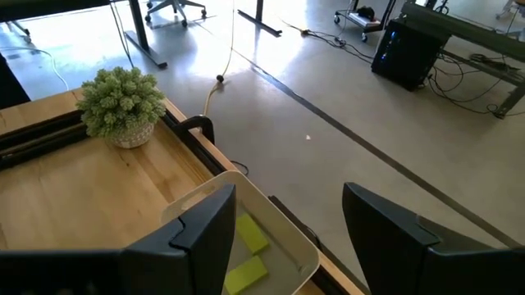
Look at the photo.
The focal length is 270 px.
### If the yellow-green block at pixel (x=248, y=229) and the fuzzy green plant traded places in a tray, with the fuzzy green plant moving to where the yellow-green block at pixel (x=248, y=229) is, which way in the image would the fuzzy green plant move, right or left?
right

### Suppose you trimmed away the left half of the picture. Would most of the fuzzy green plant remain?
no

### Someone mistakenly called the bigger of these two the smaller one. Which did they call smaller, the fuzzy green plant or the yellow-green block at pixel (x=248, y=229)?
the fuzzy green plant

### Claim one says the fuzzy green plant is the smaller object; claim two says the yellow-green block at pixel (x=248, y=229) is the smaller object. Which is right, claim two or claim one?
claim two

